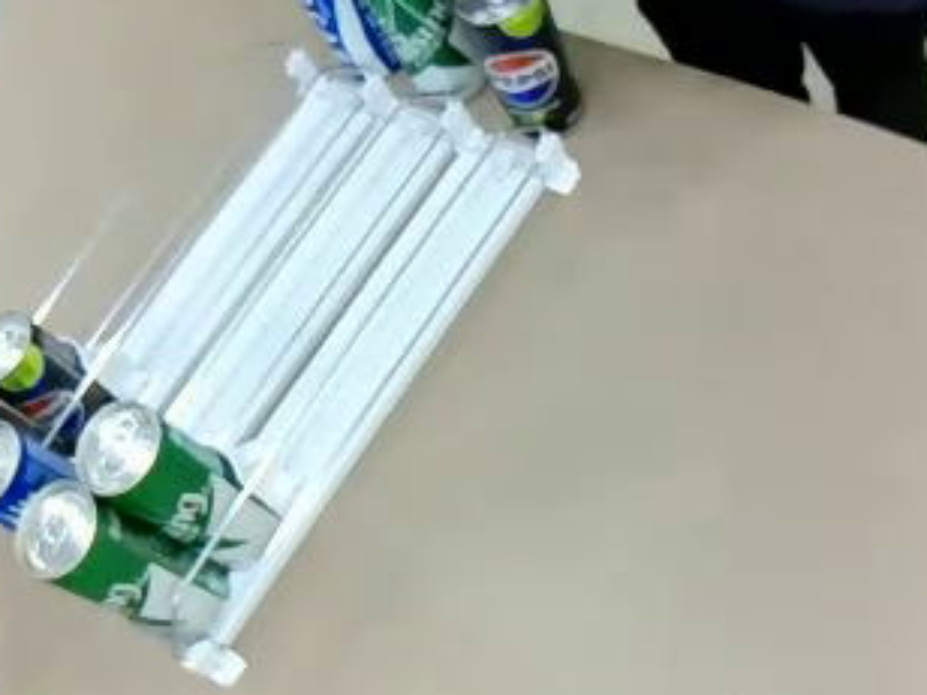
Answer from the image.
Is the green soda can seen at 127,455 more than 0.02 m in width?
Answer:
yep
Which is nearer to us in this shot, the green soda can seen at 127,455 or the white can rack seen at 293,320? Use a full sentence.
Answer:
Looking at the green soda can seen at 127,455 and the white can rack seen at 293,320, what sits nearer the lens is the green soda can.
